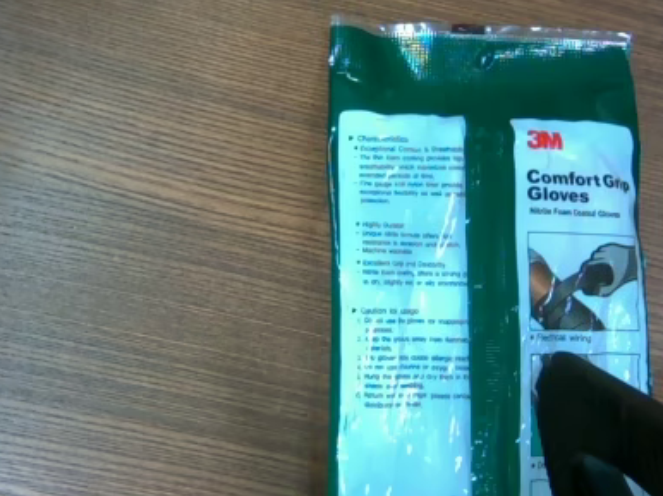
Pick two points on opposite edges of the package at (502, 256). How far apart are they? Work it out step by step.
True span ~ 12.8 cm
Endpoints: (334, 258), (641, 256)
Span in pixels = sqrt((641 - 334)**2 + (258 - 256)**2) = 307 px
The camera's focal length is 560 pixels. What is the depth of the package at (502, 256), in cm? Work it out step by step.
Depth = focal length * true span / span in pixels = 560 * 12.8 / 307 = 23.3 cm
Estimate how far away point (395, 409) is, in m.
0.21
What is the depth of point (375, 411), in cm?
21.2
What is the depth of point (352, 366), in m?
0.21
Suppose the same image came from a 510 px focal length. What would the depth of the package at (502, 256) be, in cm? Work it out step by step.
Depth = focal length * true span / span in pixels = 510 * 12.8 / 307 = 21.3 cm
